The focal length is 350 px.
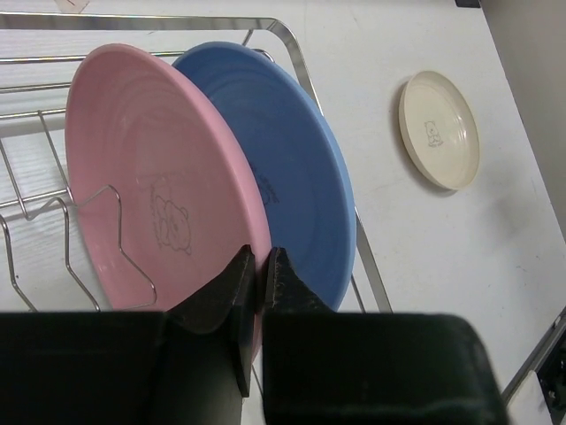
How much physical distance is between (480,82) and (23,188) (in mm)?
780

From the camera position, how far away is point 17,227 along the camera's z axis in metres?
0.261

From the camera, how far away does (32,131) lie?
0.905ft

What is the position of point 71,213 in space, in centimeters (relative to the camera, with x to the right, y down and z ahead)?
(-16.7, -0.2, 28.1)

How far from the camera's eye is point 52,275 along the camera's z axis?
267 mm

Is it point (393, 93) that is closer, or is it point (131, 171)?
point (131, 171)

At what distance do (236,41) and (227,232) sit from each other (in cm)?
31.5

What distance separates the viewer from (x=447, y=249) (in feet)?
1.773

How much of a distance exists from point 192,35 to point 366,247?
317 millimetres

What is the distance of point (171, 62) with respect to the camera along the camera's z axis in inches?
13.55

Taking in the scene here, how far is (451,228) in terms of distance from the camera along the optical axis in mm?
554

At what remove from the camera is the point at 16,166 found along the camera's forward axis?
267 millimetres

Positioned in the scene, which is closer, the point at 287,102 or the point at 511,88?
the point at 287,102

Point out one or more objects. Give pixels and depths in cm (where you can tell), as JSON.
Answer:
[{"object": "blue plate", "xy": [292, 150], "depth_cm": 18.9}, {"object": "pink plate", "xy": [133, 177], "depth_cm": 21.3}, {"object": "wire prong", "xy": [119, 221]}, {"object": "dish rack", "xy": [292, 44], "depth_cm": 29.3}]

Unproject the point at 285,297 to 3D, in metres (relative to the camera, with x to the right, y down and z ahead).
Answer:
(0.002, 0.021, 0.089)

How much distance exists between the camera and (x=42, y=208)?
0.271 m

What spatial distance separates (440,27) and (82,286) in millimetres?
723

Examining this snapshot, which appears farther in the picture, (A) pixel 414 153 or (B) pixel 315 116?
(A) pixel 414 153
